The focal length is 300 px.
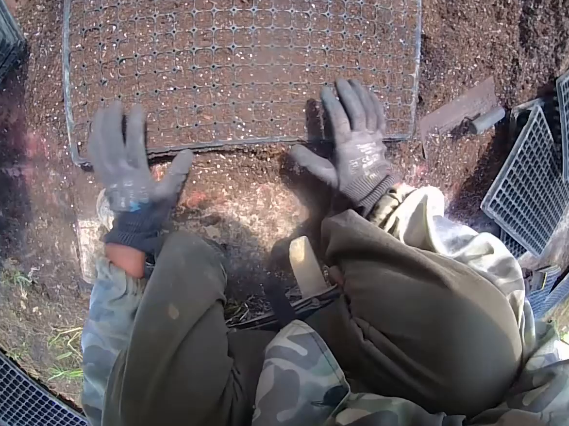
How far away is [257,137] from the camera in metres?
0.401

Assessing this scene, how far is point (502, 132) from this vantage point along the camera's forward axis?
52.7 centimetres

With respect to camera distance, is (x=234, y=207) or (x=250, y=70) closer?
(x=250, y=70)

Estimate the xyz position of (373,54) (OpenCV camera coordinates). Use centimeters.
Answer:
(12.8, -23.2, 37.8)

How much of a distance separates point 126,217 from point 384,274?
29.2 centimetres

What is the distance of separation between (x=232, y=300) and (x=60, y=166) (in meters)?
0.406

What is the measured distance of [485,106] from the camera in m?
0.503

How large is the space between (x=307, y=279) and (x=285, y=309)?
58 millimetres

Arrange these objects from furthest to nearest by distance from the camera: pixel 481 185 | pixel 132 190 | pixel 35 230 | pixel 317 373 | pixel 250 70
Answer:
pixel 481 185 > pixel 35 230 > pixel 250 70 > pixel 132 190 > pixel 317 373

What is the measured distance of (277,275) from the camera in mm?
565

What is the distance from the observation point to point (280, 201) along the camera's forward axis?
503 mm

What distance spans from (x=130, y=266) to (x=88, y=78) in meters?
0.253

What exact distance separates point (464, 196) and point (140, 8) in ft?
2.381

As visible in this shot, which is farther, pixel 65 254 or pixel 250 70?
pixel 65 254

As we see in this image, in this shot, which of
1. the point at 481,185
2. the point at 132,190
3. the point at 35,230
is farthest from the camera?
the point at 481,185

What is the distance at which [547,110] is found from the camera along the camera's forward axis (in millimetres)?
500

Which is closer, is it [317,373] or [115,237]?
[317,373]

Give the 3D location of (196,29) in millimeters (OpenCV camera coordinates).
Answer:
(-115, -232, 317)

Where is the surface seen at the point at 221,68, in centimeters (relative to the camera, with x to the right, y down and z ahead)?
(-8.4, -18.6, 34.7)

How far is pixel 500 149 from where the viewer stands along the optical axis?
545 mm

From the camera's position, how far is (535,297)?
957 mm

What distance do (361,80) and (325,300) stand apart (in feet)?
1.053

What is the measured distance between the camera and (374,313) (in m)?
0.236
